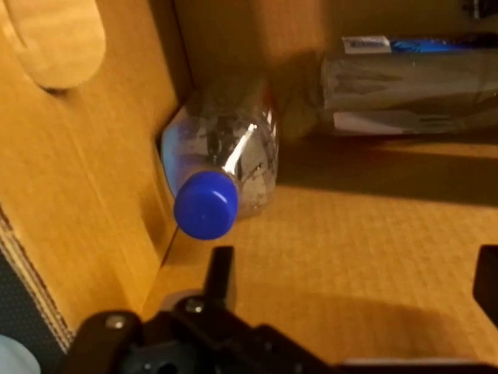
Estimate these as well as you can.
the blue cap at x=206, y=198 physical width: 3.0 cm
the bottle at x=219, y=139 camera distance: 23.5 cm
camera depth of the blue cap at x=206, y=198: 20.7 cm
